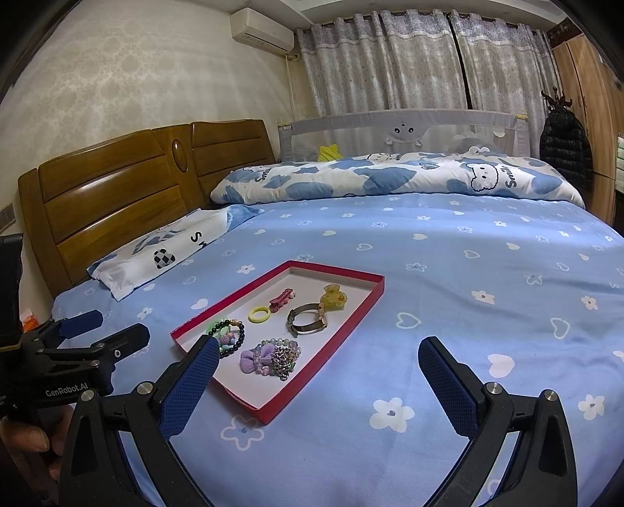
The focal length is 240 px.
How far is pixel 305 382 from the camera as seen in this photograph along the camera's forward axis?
0.775ft

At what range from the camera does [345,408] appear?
206mm

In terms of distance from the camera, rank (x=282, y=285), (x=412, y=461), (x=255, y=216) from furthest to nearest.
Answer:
1. (x=255, y=216)
2. (x=282, y=285)
3. (x=412, y=461)

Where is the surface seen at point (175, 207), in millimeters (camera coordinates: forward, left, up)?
(1031, 709, 299)

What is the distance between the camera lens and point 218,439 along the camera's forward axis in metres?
0.176

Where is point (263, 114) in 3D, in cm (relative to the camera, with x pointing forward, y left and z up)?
(168.7, 45.0, 128.5)

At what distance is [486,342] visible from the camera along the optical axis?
23.7cm

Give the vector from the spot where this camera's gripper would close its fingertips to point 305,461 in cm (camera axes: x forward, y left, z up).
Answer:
(2.7, 1.1, -13.0)

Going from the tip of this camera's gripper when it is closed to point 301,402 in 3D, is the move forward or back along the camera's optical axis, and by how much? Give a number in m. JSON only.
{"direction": "forward", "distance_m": 0.089}

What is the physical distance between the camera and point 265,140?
5.436 feet

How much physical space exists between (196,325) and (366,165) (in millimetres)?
1057

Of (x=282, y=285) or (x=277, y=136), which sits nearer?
(x=282, y=285)

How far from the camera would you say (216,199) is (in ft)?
3.952

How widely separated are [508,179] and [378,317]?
3.282 feet

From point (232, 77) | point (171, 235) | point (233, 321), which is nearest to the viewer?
point (233, 321)

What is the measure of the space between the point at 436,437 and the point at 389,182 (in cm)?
97.7

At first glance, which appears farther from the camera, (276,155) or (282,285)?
(276,155)

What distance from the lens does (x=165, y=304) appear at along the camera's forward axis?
0.444m

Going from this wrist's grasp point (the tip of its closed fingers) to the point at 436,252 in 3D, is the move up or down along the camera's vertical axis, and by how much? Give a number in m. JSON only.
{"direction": "up", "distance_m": 0.068}

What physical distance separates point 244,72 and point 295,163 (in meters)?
1.062

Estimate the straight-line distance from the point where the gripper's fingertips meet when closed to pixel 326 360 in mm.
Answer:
156

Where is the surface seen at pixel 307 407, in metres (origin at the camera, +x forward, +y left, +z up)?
(0.213, 0.009, -0.141)

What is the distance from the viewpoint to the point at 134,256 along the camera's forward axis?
0.622 m

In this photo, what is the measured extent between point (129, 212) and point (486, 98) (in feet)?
9.075

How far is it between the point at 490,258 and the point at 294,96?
8.058ft

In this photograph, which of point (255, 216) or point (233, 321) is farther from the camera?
point (255, 216)

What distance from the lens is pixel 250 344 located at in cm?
31.5
